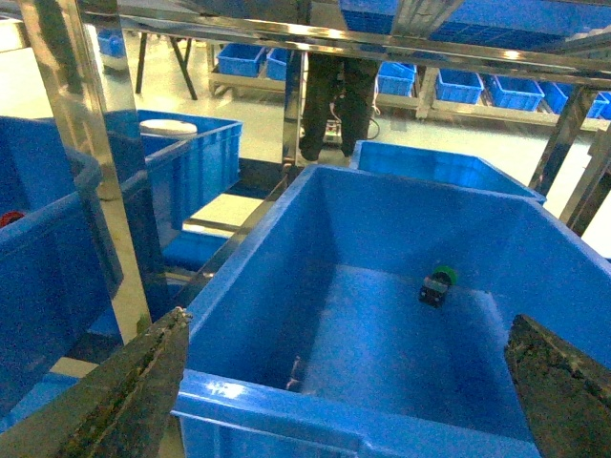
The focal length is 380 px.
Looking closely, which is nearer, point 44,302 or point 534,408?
point 534,408

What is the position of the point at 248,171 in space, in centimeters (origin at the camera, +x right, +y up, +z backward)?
(-17.7, 18.6, -107.3)

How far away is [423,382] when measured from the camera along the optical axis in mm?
453

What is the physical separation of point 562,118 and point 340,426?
99.2cm

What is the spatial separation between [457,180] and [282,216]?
29.54 inches

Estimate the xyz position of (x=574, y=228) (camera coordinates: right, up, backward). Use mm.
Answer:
(650, 22, -944)

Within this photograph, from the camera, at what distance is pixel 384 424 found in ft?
0.59

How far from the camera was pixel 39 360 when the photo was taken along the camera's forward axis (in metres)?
0.38

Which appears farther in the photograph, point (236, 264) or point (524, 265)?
point (524, 265)

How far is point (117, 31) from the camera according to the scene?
0.24m

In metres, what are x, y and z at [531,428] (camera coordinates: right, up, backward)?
(0.052, -0.045, -0.090)

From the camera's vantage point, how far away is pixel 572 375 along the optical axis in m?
0.07

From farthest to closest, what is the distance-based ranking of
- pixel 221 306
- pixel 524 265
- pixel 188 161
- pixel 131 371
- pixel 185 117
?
pixel 185 117 → pixel 188 161 → pixel 524 265 → pixel 221 306 → pixel 131 371

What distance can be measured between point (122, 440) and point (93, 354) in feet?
1.42

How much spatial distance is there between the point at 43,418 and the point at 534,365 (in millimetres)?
99

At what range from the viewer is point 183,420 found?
0.21 metres

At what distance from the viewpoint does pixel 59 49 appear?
0.22m

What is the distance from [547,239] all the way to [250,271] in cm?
40.1

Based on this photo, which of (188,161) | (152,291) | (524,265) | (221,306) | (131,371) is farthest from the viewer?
(188,161)

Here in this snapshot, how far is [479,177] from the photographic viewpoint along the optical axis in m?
0.93

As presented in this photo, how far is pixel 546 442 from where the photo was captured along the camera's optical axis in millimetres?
83

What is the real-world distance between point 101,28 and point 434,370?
469mm
